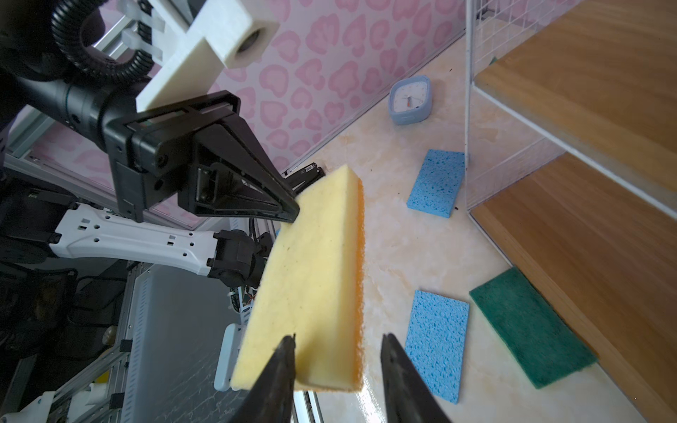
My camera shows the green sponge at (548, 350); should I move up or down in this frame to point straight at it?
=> down
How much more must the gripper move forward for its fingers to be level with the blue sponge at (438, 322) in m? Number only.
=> 0.179
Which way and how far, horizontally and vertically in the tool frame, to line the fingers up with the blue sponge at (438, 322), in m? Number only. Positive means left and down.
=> -0.146, 0.197
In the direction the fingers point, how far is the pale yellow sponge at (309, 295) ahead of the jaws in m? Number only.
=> 0.023
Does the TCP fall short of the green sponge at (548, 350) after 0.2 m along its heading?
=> no
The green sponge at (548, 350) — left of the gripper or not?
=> no
